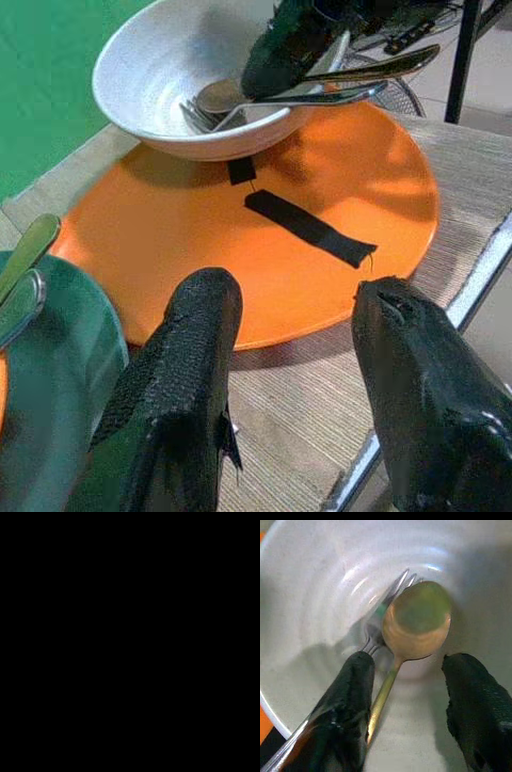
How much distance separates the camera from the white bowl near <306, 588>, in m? 0.127
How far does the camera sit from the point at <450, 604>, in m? 0.124
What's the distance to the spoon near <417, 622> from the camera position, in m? 0.115
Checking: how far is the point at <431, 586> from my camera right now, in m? 0.119
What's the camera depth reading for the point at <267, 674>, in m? 0.105
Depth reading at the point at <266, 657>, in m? 0.110
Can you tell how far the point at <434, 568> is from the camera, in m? 0.141
